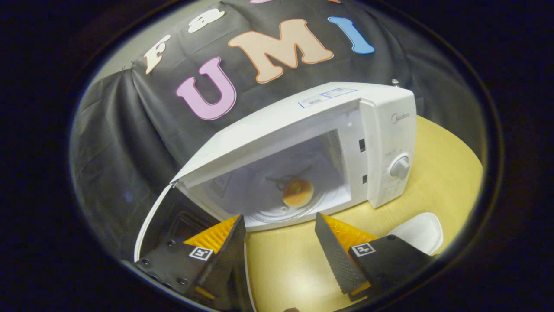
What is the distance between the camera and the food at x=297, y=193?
Roughly 13.1 inches from the viewpoint.
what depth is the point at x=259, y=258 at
That's 10.2 inches.
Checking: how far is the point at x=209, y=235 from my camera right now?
That's 3.6 inches.
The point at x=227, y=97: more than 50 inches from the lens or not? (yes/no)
no
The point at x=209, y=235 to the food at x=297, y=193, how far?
Looks like 10.5 inches.
